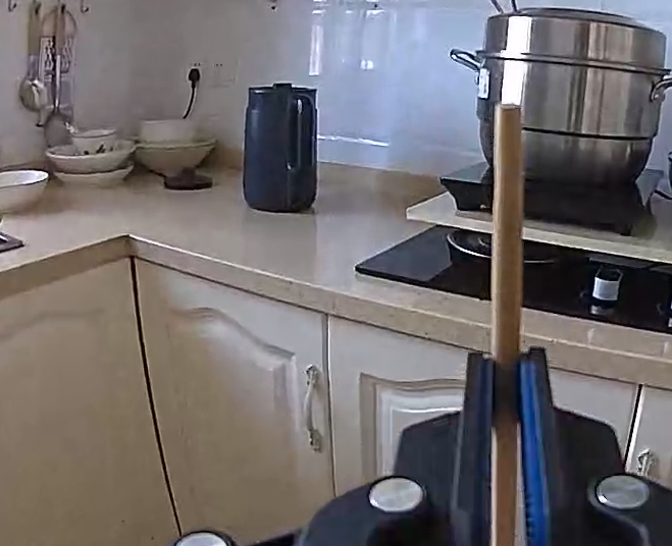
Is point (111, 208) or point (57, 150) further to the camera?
point (57, 150)

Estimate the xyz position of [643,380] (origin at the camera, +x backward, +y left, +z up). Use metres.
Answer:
(-0.616, -0.327, -0.123)

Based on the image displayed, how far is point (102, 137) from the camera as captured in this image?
4.554ft

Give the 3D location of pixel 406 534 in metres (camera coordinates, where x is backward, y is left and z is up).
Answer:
(-0.077, -0.008, -0.034)

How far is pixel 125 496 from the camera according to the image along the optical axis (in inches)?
43.94

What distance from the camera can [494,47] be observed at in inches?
32.81

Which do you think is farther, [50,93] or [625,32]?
[50,93]

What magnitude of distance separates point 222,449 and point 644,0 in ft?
3.71

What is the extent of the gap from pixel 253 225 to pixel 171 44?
865mm

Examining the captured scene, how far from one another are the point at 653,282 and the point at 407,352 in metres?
0.35

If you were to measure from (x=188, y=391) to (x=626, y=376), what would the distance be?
738mm

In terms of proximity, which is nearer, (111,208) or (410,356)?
(410,356)

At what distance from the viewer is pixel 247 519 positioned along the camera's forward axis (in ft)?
3.65

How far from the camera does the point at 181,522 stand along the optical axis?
124.7 cm

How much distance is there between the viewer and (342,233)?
1.04 m

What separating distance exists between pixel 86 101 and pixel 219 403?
2.992 ft

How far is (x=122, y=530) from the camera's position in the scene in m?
1.11

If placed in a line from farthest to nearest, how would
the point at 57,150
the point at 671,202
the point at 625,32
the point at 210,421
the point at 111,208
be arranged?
the point at 57,150 > the point at 111,208 > the point at 210,421 > the point at 671,202 > the point at 625,32

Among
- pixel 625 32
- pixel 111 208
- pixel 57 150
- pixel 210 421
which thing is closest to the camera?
pixel 625 32

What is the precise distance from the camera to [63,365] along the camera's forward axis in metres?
0.96

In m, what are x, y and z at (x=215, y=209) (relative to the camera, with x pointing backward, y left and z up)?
(-1.206, 0.237, 0.118)

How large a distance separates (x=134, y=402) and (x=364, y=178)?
697 mm

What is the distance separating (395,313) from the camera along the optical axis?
769mm
